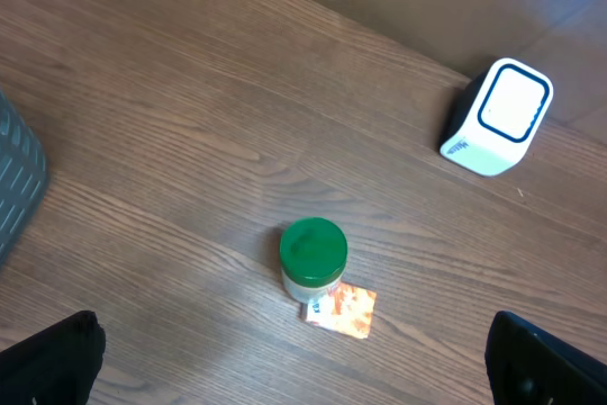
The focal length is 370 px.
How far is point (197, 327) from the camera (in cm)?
40.0
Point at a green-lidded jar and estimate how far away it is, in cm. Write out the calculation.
Pixel: (314, 242)
Edges: (313, 217), (313, 298)
Span in the image = 298 - 217 = 81 px
Real span ≈ 8.3 cm
Distance = focal length * real span / span in the image = 370 * 8.3 / 81 = 37.9 cm
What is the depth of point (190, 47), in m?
0.477
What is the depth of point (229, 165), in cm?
44.9
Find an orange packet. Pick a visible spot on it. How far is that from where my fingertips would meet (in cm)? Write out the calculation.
Where the fingertips would meet: at (275, 332), depth ≈ 9.5 cm
Orange packet: at (338, 313), depth ≈ 40.3 cm
Ahead = object depth - fingertip depth = 40.3 - 9.5 = 30.8 cm
Right of the fingertips ≈ 6.7 cm
Down from the fingertips ≈ 8.8 cm
Distance = sqrt(ahead^2 + right^2 + down^2) = sqrt(30.8^2 + 6.7^2 + 8.8^2) = 32.7 cm
